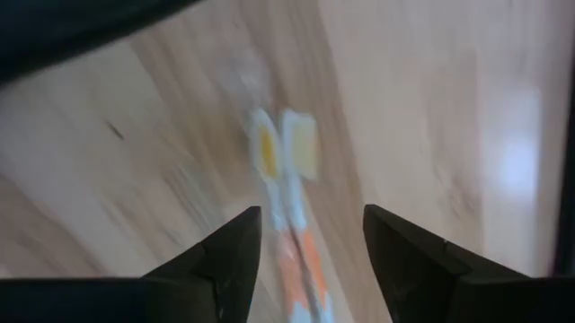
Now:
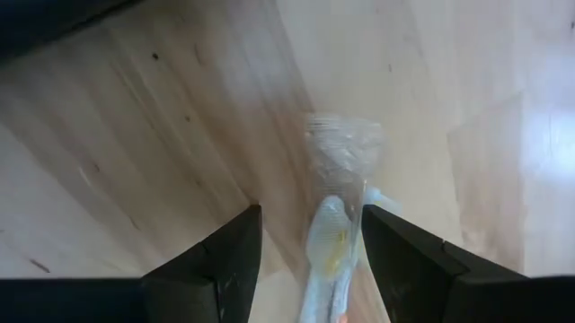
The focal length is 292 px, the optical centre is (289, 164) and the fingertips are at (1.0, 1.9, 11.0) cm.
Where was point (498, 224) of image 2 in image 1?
[461, 167]
